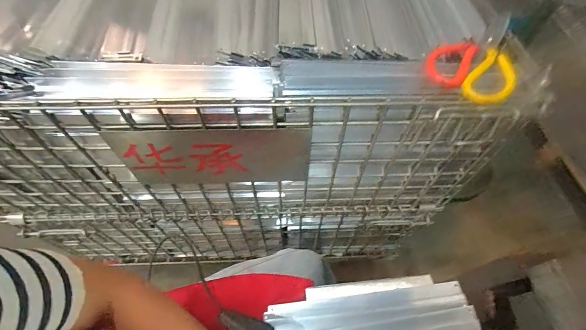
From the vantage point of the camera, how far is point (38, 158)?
505 mm

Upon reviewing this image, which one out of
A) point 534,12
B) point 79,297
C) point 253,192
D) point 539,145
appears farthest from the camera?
point 539,145

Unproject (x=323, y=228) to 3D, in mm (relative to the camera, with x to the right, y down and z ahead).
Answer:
(80, 164, 785)

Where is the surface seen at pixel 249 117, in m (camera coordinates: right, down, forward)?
(-0.061, -0.067, 0.427)

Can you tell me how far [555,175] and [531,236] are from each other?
0.26 metres

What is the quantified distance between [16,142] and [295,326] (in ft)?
1.70

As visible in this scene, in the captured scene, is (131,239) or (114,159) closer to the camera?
(114,159)

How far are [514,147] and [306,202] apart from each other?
107.7cm

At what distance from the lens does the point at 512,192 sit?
1.25 meters

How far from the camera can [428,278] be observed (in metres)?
0.54

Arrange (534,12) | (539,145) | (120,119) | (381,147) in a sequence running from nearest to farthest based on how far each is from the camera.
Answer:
(120,119) < (381,147) < (534,12) < (539,145)

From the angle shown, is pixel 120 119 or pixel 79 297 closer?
pixel 79 297

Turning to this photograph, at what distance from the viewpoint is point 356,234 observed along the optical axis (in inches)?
32.39

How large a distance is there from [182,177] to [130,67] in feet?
0.63

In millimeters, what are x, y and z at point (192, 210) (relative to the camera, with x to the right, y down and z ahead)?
(-220, 100, 660)

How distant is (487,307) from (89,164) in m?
0.80

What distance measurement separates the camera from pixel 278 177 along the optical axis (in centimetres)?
55.0

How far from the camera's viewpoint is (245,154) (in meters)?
0.48

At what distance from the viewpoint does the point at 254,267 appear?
55.7 cm

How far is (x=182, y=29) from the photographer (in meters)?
0.64

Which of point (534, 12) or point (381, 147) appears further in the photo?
point (534, 12)

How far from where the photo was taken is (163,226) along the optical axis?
730mm

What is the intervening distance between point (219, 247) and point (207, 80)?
1.938 ft
